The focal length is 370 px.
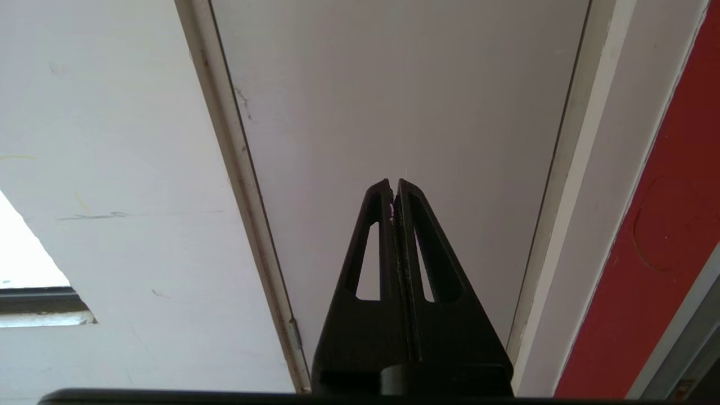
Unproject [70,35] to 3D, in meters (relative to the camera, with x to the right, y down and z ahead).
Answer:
(-0.414, -0.242, 0.512)

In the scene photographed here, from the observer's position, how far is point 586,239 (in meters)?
0.668

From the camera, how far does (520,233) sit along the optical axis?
0.715 metres

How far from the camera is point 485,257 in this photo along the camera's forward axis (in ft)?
2.470

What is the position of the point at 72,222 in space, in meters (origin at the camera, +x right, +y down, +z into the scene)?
(-0.562, 0.031, 0.700)

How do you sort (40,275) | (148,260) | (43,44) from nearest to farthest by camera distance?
(43,44), (148,260), (40,275)

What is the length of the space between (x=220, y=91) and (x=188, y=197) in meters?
0.201

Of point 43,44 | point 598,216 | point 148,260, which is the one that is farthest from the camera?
point 148,260

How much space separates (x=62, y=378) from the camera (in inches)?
40.32

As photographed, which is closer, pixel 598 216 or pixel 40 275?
pixel 598 216

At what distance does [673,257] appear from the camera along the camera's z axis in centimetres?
53.0

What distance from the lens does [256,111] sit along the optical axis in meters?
0.598

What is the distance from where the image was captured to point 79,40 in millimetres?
515

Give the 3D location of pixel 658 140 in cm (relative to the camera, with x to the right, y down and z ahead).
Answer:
(44.2, -9.8, 54.4)

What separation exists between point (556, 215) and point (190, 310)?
2.625 feet

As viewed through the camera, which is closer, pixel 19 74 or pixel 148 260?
pixel 19 74

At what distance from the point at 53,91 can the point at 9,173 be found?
211 mm

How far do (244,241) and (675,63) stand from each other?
2.418ft

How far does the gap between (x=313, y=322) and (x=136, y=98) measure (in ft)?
1.969

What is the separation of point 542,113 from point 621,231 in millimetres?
261

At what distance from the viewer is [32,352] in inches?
37.87

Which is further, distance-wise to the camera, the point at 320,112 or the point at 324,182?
the point at 324,182

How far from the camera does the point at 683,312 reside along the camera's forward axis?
0.518 meters
